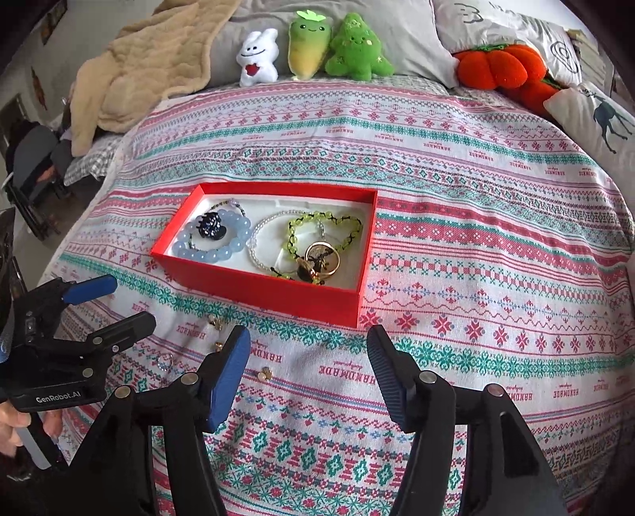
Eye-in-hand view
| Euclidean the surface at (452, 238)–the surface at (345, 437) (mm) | 196 |
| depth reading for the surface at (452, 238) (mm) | 206 |
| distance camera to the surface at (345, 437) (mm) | 135 |
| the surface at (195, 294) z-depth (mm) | 215 |
